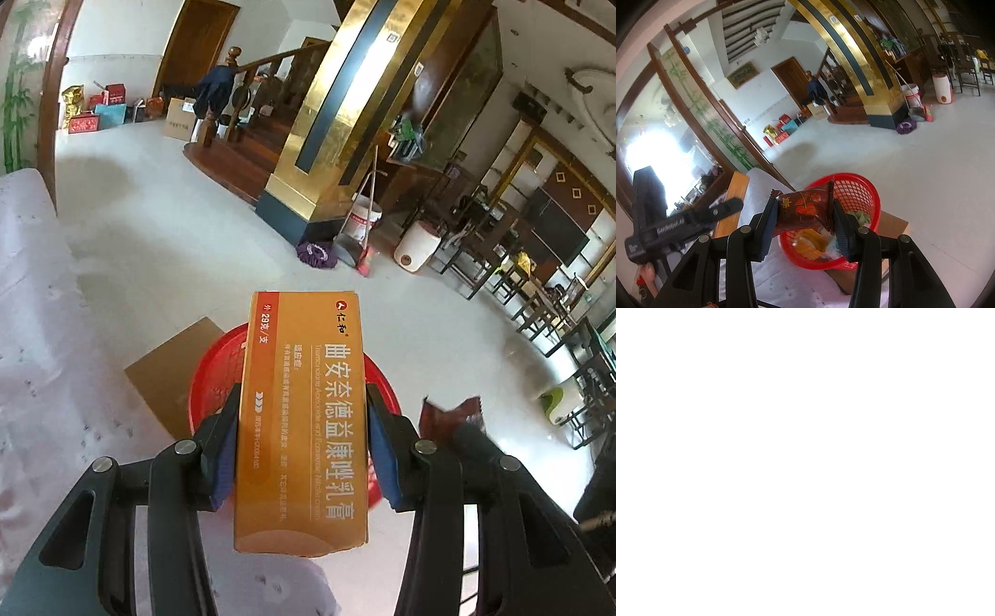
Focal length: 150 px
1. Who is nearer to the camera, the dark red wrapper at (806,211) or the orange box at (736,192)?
The dark red wrapper.
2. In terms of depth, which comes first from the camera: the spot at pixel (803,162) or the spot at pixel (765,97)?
The spot at pixel (803,162).
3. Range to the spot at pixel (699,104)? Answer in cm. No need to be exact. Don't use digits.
Ninety-four centimetres.
